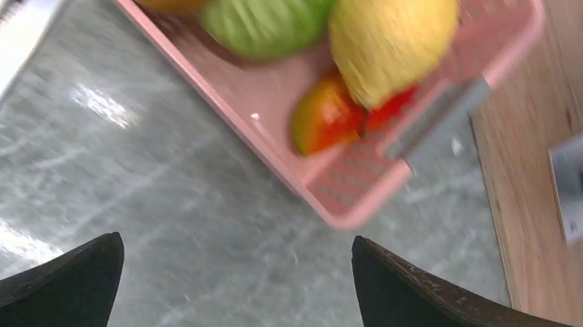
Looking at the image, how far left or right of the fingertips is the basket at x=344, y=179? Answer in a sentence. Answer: In the left-right direction, the basket is displaced from the claw by 7.2 centimetres right.
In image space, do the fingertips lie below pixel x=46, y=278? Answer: No.
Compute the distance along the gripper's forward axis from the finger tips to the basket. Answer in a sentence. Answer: The forward offset of the basket from the gripper's fingertips along the tool axis is 11.5 centimetres.
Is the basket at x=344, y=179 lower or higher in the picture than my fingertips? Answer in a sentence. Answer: In the picture, the basket at x=344, y=179 appears higher than the fingertips.
